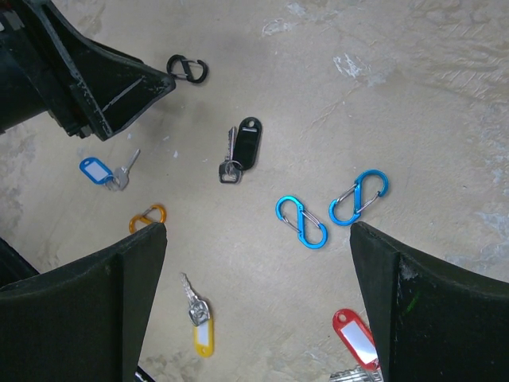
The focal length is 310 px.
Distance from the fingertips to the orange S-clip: 0.22m.
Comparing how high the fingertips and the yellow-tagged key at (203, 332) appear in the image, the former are higher.
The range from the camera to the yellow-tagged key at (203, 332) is 0.30m.
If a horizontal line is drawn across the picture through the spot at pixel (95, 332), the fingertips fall above it.
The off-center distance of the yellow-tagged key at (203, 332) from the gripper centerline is 0.05m to the left.
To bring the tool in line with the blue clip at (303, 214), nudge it right.
